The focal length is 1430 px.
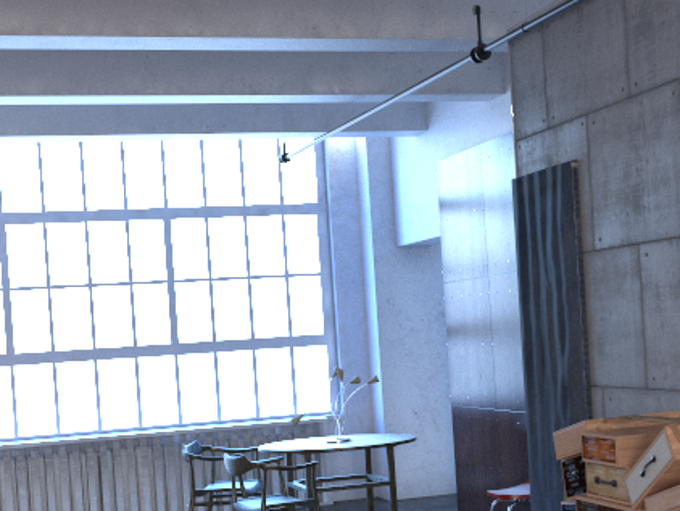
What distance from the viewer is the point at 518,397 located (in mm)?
11076

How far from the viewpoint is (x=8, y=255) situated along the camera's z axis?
45.1ft

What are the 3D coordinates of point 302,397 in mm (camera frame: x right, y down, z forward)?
(-374, 1426, 14355)

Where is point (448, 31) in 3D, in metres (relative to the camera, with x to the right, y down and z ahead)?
(0.68, -1.39, 8.95)

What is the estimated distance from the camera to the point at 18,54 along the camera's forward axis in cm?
1027

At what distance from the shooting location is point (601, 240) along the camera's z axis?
7125 mm

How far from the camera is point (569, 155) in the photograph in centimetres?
747

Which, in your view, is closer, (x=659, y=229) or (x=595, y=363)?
(x=659, y=229)

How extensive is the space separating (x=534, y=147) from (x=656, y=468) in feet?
10.8

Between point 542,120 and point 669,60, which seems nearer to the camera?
point 669,60

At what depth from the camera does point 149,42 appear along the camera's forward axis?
28.4 ft

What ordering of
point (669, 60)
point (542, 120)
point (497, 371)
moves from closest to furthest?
1. point (669, 60)
2. point (542, 120)
3. point (497, 371)

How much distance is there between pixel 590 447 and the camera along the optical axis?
216 inches

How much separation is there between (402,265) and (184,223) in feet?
7.08

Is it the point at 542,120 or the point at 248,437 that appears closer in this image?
the point at 542,120

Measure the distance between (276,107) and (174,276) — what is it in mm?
2305

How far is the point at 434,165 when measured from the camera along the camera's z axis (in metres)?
12.9

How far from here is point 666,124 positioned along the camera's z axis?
21.1 feet

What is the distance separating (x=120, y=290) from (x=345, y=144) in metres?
2.67

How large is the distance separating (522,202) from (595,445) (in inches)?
111

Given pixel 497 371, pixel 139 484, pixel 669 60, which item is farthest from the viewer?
pixel 139 484

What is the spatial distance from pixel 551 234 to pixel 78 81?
4.18 m

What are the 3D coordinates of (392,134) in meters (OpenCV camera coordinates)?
(0.49, -1.10, 13.20)
